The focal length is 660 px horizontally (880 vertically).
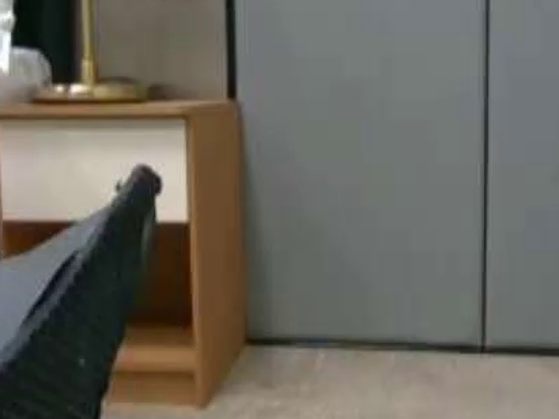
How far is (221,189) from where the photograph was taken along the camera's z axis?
1.346 meters

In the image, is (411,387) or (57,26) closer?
(411,387)

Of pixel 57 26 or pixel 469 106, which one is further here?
pixel 57 26

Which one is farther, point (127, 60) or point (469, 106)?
point (127, 60)

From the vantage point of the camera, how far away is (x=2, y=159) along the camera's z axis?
1280 millimetres

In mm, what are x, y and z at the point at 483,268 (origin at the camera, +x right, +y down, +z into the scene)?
(440, 97, 1380)

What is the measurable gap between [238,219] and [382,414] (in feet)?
1.532

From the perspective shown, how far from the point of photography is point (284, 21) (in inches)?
56.01

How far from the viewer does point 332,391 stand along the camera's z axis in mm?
1287

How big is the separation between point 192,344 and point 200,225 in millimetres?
203

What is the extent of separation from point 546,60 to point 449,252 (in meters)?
0.365

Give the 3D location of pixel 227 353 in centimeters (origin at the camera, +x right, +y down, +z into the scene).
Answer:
(-10.0, 22.1, 138.6)

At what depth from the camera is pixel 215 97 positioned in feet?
4.848

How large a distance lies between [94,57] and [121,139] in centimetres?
22.8

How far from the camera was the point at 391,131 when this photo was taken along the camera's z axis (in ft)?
4.570

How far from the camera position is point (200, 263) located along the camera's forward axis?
48.64 inches

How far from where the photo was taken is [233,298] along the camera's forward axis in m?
1.430

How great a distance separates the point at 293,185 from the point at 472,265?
1.354ft

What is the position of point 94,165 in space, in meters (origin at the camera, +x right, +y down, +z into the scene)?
(-0.318, -0.058, 1.235)

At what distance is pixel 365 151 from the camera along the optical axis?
1413 mm

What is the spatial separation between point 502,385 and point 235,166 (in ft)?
2.110
